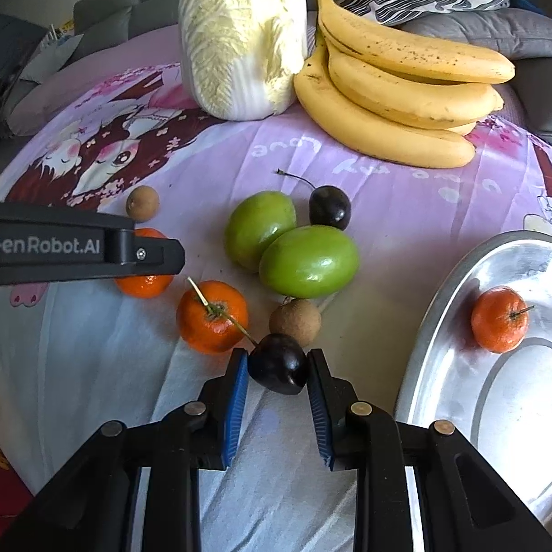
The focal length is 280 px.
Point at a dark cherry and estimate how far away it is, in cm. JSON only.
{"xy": [278, 369], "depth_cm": 10.8}
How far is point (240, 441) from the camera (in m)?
0.120
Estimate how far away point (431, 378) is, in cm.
11.7
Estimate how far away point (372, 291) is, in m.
0.148
